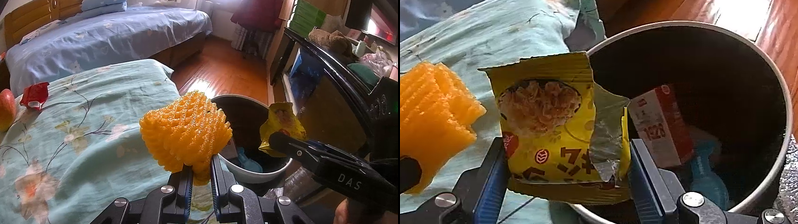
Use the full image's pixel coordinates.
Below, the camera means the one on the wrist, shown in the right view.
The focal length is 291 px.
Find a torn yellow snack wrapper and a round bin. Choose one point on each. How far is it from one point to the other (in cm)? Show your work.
Torn yellow snack wrapper: pixel (560, 128), depth ≈ 10.1 cm
Round bin: pixel (779, 100), depth ≈ 17.5 cm
Gap in the image plane ≈ 16.4 cm
Depth gap = 17.5 - 10.1 = 7.4 cm
Distance = √(gap in the image plane² + depth gap²) = √(16.4² + 7.4²) = 18.0 cm
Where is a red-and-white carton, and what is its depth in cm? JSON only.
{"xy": [661, 126], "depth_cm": 27.9}
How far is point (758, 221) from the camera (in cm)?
6.4
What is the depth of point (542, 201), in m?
0.18
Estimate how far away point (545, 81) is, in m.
0.11
